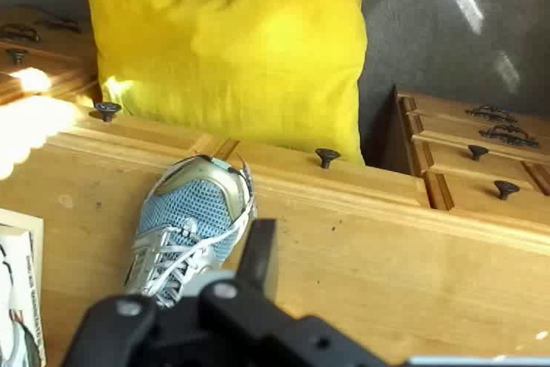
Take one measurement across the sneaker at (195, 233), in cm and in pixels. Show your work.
True size ≈ 9.8 cm
Endpoints: (144, 203), (229, 253)
Size in pixels = √((229 - 144)² + (253 - 203)²) = 99 px
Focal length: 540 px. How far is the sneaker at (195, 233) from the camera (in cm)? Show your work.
Distance from the camera = focal length · true size / size in pixels = 540 · 9.8 / 99 = 53.5 cm
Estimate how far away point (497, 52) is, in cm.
121.3
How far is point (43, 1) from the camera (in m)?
1.228
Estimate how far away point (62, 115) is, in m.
0.627
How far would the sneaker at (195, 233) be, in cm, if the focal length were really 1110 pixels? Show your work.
Distance from the camera = focal length · true size / size in pixels = 1110 · 9.8 / 99 = 109.9 cm
